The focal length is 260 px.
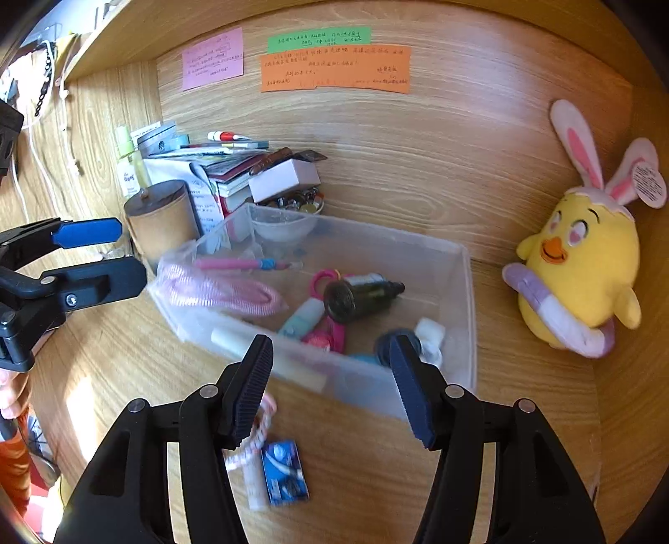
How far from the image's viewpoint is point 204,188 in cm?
29.2

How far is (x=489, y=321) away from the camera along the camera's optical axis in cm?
25.0

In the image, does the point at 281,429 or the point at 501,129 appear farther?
the point at 501,129

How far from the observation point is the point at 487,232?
0.30 metres

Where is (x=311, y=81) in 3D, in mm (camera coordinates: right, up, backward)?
(-24, 258, -268)

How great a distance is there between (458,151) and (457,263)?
0.478 feet

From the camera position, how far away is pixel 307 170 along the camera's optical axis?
32.0 centimetres

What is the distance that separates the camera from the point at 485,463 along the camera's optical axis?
138mm

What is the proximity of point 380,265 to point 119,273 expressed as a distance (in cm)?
24.6

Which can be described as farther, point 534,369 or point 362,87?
point 362,87

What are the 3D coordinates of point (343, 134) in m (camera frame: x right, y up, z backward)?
(0.018, 0.189, -0.305)

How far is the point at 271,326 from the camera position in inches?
9.85

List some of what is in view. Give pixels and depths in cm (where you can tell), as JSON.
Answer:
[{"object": "small blue packet", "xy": [284, 471], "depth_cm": 14.2}, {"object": "pale blue tube", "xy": [303, 316], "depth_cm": 24.3}, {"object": "dark glass bottle", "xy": [360, 291]}]

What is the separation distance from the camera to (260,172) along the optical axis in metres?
0.30

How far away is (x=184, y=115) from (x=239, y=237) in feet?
1.02

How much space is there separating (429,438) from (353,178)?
333 mm

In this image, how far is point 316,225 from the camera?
10.95 inches

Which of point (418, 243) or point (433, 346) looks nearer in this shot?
point (433, 346)
